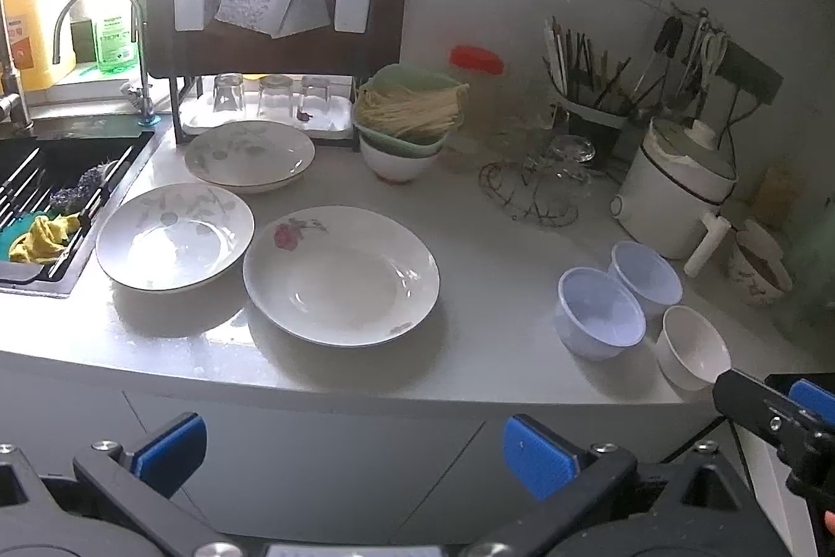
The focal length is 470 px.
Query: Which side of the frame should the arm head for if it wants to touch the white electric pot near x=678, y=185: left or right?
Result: Right
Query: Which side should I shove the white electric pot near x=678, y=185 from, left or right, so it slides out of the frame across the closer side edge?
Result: Left
